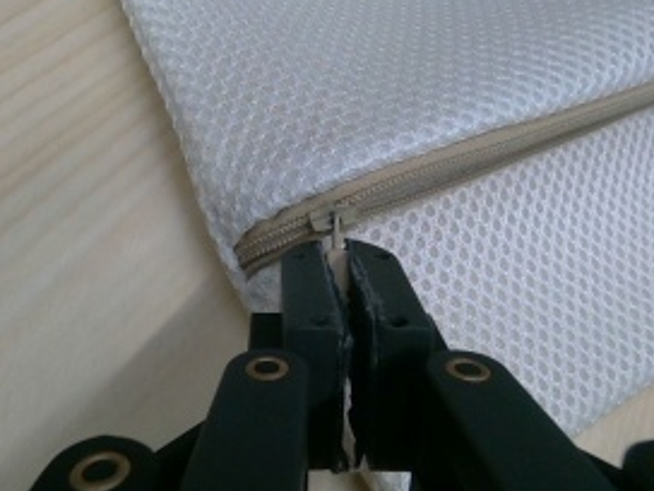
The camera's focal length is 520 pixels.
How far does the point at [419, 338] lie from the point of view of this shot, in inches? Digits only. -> 3.0
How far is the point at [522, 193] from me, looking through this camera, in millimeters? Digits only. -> 131
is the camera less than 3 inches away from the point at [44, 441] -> No.
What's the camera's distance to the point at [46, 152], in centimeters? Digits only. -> 12.2
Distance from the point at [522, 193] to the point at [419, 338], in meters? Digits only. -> 0.070
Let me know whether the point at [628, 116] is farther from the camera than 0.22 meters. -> No.
